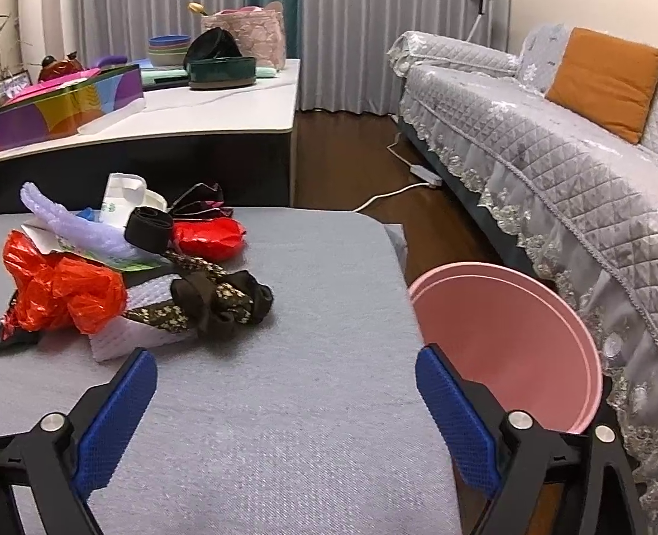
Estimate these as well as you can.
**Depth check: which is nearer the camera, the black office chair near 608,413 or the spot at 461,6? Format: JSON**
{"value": null}

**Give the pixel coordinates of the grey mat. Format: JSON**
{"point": [286, 480]}

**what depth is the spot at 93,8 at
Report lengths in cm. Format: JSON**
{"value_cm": 135.5}

